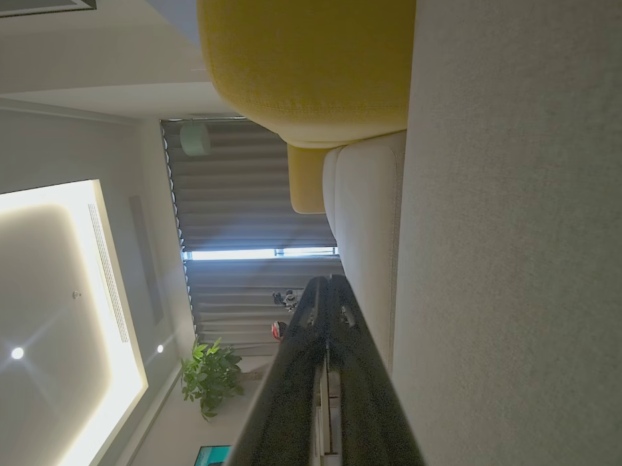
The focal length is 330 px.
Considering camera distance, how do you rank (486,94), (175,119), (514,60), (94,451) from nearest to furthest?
(514,60)
(486,94)
(94,451)
(175,119)

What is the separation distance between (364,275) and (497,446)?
627mm

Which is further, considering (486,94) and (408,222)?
(408,222)

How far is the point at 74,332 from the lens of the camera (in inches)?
111.80

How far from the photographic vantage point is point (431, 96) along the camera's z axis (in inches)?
12.26

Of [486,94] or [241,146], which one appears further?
[241,146]

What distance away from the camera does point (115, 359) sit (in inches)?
132.55

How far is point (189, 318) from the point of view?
4273 millimetres

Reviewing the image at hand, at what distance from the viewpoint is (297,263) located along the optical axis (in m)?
4.100

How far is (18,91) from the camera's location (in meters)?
1.823

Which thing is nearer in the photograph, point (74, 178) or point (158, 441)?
point (74, 178)

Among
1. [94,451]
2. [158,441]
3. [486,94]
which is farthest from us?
[158,441]

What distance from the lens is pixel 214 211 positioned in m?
3.978

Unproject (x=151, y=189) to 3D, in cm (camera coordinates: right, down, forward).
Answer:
(-182.8, -49.1, 388.4)

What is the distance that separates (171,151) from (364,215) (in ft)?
11.747

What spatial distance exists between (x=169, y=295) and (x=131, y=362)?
93.0 centimetres

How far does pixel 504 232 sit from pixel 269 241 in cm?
390.8

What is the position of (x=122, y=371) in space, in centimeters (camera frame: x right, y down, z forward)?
(-203.3, 149.0, 348.2)

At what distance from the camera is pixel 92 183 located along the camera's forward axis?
2.994 metres

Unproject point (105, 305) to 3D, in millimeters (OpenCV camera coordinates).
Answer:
(-2041, 717, 3269)

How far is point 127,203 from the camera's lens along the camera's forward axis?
11.582 ft

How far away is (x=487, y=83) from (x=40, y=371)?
10.913ft

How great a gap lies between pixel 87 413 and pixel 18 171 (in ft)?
7.186
